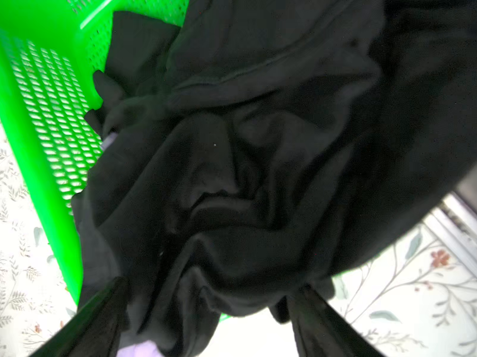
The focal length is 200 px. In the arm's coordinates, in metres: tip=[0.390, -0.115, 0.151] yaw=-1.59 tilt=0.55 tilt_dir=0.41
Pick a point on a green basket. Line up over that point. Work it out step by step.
Green basket: at (40, 42)
Spot straight below the gripper: (237, 224)
Error right in the image ~ -0.224 m
Error up in the image ~ 0.201 m
Image right, in the arm's axes = (cos(yaw), sin(yaw)) = (cos(-1.59), sin(-1.59)) = (-0.019, -1.000)
Image up, in the arm's axes = (-sin(yaw), cos(yaw)) = (1.000, -0.019)
Move = error right * image right + error up * image up = -0.224 * (-0.019, -1.000) + 0.201 * (1.000, -0.019) = (0.205, 0.220) m
Target = tip + move = (0.390, -0.115) + (0.205, 0.220) = (0.595, 0.105) m
Distance to move = sqrt(0.205**2 + 0.220**2) = 0.301 m
Lined up already (within 0.02 m)? 0.301 >= 0.02, so no
